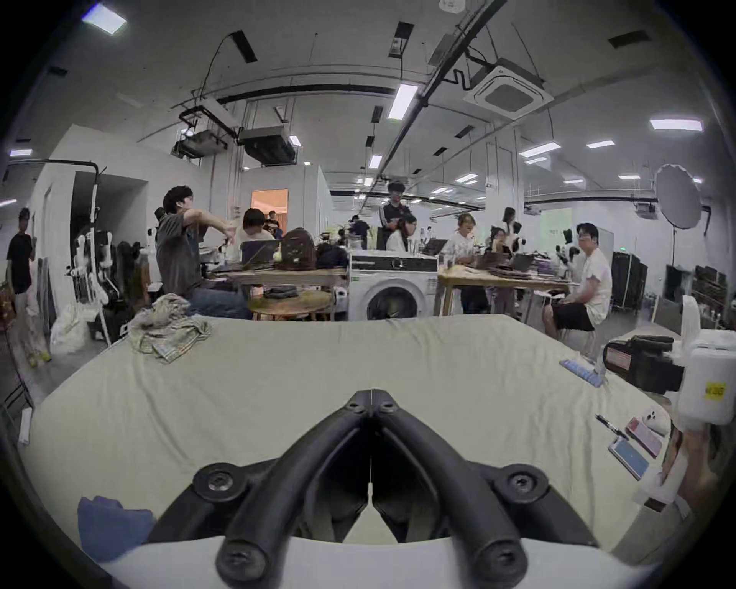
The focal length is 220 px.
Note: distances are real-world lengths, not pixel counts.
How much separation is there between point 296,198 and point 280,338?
5.843 metres

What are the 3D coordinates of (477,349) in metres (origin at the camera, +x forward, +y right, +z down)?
(0.735, 0.406, 0.204)

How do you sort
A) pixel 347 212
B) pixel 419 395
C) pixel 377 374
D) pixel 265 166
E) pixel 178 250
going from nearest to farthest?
pixel 419 395 → pixel 377 374 → pixel 178 250 → pixel 265 166 → pixel 347 212

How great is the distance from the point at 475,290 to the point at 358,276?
1.420m

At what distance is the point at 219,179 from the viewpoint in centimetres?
444.5

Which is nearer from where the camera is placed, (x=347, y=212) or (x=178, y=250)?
(x=178, y=250)

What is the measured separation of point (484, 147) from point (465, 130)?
1129 mm

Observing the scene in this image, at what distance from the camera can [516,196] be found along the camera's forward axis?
5.245m

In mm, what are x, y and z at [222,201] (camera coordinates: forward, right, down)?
(4639, -3866, -2487)

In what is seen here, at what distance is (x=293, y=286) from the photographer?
2030 millimetres

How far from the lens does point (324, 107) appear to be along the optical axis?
4875 millimetres

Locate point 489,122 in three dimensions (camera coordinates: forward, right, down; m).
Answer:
(4.726, 3.817, -5.448)

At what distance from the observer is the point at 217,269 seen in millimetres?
1280

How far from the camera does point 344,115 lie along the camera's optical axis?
542.4 cm

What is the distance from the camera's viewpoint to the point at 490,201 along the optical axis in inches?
223.05

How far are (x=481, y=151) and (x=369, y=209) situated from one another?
178.14 inches

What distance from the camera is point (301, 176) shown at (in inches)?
213.90

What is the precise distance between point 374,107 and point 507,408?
24.687 feet

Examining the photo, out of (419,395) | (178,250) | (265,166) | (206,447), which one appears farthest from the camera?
(265,166)

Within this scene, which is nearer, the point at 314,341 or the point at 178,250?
the point at 314,341

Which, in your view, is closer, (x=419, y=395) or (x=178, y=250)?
(x=419, y=395)

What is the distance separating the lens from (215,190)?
4507 millimetres

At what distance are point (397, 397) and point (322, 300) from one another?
4.460 ft
